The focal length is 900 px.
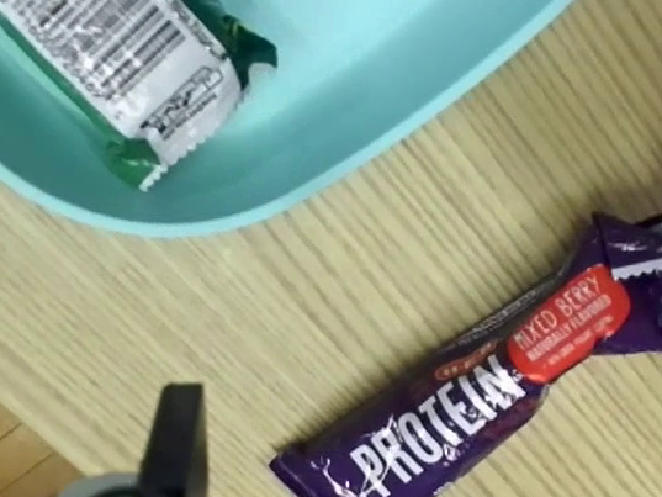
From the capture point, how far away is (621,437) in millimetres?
300

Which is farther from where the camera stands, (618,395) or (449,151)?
(618,395)

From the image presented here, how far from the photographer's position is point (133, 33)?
0.675ft

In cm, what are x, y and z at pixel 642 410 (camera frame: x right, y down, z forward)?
(10.1, 5.3, 29.7)

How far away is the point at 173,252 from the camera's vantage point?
26.3 cm

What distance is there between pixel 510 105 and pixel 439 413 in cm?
8.9

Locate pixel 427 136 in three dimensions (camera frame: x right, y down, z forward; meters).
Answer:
(0.026, -0.031, 0.255)

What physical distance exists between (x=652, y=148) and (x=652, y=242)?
0.03 meters

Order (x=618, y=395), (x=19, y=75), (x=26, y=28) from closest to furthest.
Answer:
(x=26, y=28), (x=19, y=75), (x=618, y=395)

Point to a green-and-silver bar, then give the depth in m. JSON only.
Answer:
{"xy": [99, 21], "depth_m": 0.204}

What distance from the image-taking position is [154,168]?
8.92 inches

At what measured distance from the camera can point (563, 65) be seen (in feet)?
0.82

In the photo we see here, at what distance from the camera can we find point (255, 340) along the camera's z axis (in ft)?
0.91

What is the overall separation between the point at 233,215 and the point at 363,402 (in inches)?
3.58

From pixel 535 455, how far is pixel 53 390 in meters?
0.16

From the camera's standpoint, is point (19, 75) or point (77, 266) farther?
point (77, 266)

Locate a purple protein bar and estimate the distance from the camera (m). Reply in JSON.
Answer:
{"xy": [469, 398], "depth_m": 0.257}

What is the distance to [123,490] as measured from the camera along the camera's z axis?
0.11m

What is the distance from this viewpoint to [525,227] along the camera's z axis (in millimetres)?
268
